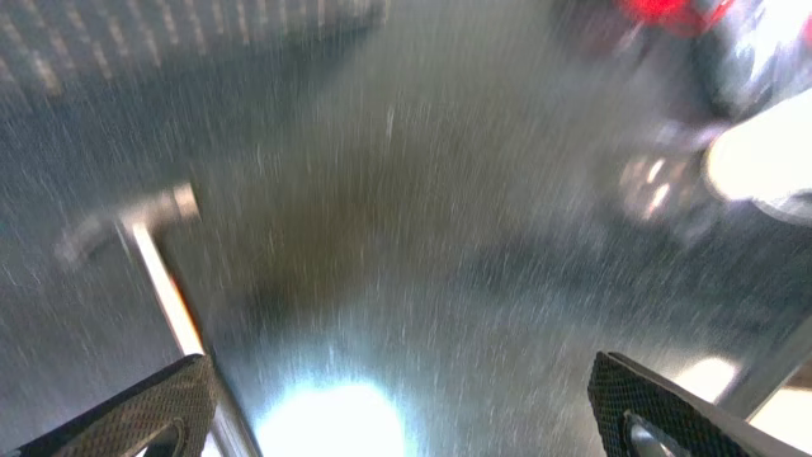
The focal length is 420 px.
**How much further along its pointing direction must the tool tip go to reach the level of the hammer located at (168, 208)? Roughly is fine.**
13 cm

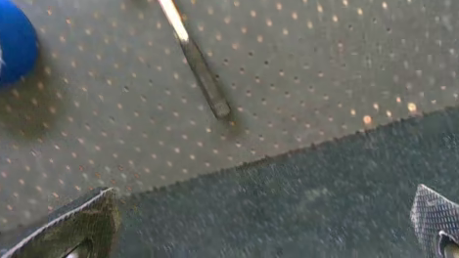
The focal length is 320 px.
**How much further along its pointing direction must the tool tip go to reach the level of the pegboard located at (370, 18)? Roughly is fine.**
24 cm

